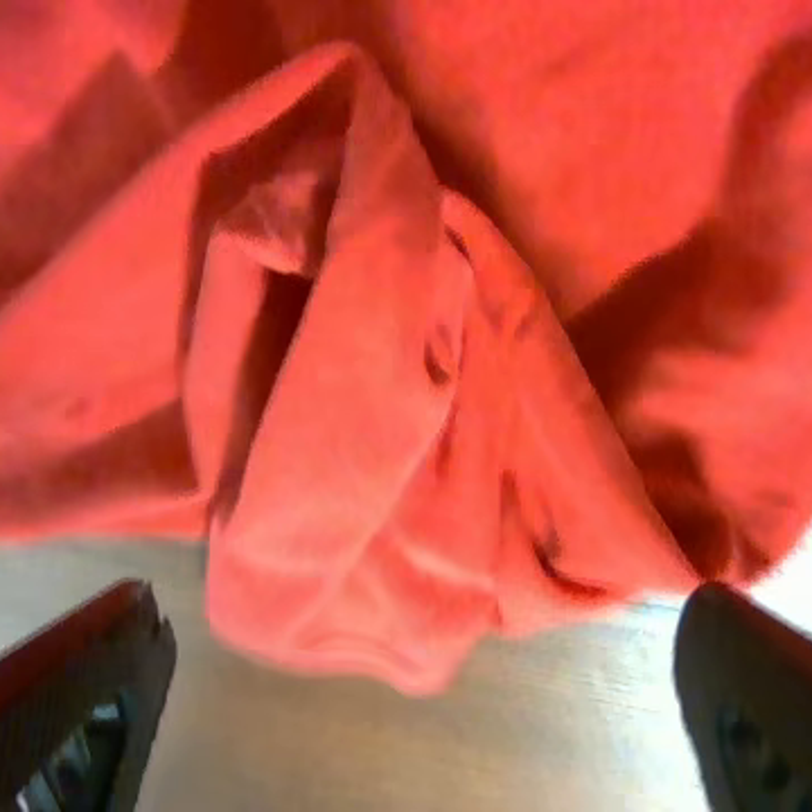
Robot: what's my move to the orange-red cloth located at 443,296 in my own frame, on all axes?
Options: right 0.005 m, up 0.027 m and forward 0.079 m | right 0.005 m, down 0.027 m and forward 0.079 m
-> right 0.005 m, up 0.027 m and forward 0.079 m
